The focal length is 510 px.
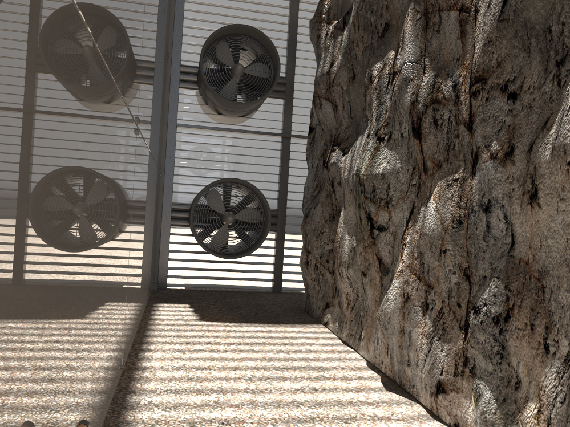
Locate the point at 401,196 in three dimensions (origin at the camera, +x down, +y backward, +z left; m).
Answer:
(-0.19, -5.66, -1.31)

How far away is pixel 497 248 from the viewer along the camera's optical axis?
397 centimetres

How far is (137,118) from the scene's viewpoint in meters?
4.88

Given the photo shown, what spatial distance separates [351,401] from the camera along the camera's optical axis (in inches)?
191

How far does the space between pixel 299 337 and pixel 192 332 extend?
154 cm

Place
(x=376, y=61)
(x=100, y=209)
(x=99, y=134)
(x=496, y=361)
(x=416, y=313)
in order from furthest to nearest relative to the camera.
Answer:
(x=376, y=61), (x=416, y=313), (x=496, y=361), (x=100, y=209), (x=99, y=134)

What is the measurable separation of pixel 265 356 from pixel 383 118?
3.25 meters

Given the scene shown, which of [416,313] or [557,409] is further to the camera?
[416,313]

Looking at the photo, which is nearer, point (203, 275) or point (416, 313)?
point (416, 313)

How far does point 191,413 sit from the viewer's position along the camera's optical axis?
170 inches

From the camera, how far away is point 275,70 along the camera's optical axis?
1035cm

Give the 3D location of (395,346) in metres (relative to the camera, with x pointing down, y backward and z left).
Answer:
(1.40, -5.28, -1.16)

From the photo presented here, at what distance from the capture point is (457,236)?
4452 mm

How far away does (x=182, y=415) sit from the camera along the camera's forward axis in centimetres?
427

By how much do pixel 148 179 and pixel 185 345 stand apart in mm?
2316

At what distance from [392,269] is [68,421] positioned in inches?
160

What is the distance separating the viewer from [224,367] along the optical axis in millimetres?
5673

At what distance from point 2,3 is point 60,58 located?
0.61 m

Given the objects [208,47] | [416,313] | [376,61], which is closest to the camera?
[416,313]

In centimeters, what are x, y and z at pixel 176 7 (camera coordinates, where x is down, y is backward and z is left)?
(-451, -1105, 236)

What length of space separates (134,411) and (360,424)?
6.32 ft

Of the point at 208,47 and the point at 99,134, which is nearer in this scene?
the point at 99,134

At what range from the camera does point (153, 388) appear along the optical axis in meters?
4.86
